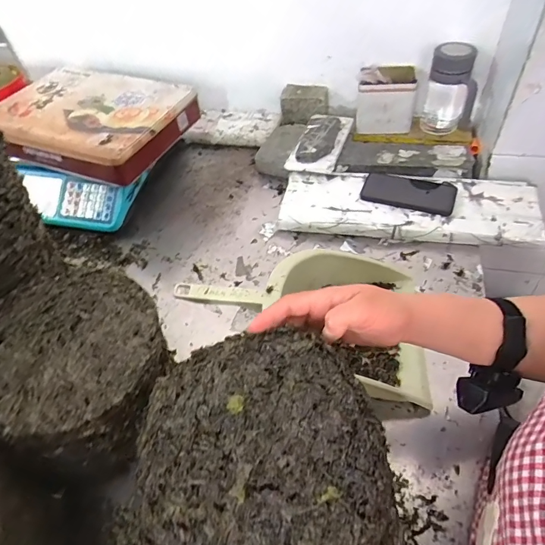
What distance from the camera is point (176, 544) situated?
0.293 m

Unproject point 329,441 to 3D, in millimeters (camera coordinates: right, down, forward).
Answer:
(44, 131, 313)

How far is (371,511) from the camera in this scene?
0.284 meters

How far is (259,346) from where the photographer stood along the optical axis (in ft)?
1.187

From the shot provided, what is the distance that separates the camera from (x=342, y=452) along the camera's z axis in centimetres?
30.7

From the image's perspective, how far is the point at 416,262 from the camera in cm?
70.9

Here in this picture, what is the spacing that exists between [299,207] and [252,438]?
0.534 metres

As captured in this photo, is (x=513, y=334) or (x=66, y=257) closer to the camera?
(x=513, y=334)

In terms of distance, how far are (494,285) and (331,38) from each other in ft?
2.322

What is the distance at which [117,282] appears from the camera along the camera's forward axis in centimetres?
49.5

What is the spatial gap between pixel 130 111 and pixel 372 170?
0.509 meters

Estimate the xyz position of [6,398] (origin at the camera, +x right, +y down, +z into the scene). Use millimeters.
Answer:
(-260, 123, 395)

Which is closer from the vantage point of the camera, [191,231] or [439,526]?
[439,526]

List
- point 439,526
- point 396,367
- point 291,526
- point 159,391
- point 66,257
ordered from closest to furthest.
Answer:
point 291,526 < point 159,391 < point 439,526 < point 396,367 < point 66,257

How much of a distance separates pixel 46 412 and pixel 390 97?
0.854 m

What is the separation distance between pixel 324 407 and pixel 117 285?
0.297 metres

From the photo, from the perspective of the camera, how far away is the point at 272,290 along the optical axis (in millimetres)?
569

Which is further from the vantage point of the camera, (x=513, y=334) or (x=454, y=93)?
(x=454, y=93)

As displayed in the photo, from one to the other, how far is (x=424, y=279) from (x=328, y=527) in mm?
478

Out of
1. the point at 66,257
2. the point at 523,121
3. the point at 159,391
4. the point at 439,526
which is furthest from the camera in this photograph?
the point at 66,257

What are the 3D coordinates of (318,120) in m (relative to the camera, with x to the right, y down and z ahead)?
(0.103, -0.346, 0.919)

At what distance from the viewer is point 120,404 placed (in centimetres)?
39.6

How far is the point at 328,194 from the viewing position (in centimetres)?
81.4
